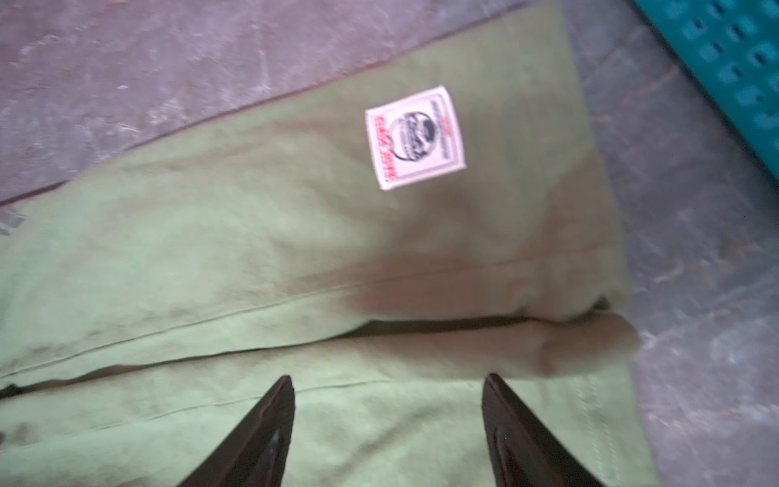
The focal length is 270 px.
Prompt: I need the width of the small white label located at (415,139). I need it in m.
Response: Around 0.044 m, I'd say.

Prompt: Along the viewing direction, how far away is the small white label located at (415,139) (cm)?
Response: Depth: 13.4 cm.

